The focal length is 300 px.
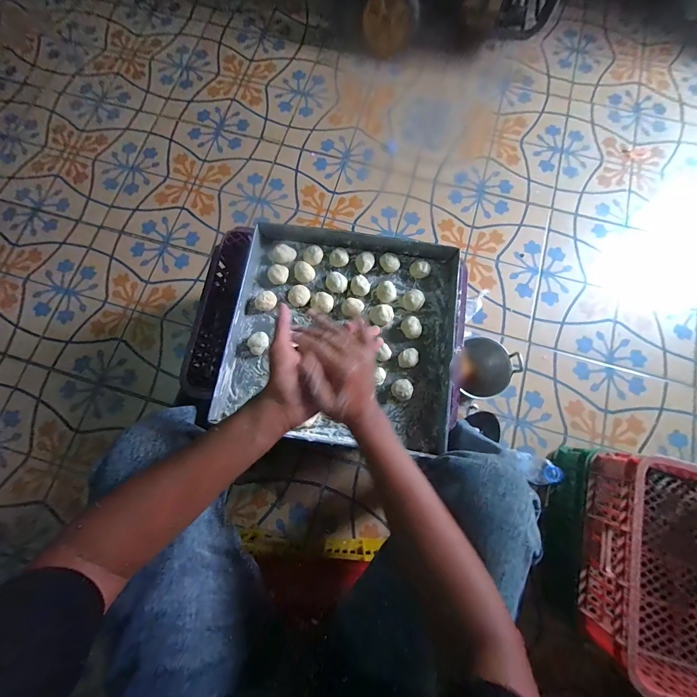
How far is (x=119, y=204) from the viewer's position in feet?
3.46

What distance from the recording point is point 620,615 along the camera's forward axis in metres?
0.58

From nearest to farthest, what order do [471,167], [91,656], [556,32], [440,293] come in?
1. [91,656]
2. [440,293]
3. [471,167]
4. [556,32]

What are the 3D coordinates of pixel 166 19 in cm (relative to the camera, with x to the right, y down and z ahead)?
(-79.5, -144.0, 133.0)

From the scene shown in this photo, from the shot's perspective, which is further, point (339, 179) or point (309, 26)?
point (309, 26)

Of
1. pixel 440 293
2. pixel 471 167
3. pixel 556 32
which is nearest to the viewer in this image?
pixel 440 293

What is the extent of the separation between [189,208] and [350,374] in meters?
1.03

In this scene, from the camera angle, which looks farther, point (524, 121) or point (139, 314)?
point (524, 121)

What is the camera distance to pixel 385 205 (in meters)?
1.06

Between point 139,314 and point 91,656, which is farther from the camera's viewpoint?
point 139,314

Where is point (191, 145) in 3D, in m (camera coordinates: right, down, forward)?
(-0.561, -0.726, 1.087)

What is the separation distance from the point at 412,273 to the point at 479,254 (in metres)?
0.45

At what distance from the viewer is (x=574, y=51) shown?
3.958ft

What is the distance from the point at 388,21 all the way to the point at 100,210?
126.2 centimetres

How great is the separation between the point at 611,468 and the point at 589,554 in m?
0.20

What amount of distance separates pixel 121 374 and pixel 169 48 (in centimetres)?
123.7

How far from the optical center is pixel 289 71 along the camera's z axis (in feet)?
3.86

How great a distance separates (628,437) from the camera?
2.904ft

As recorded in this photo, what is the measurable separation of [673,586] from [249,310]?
1.13 m

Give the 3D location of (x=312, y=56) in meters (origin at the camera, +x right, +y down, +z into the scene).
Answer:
(-0.141, -1.153, 1.199)

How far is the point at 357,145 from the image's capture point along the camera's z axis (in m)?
1.14

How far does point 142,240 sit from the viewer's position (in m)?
1.03

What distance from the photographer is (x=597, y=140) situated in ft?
3.70
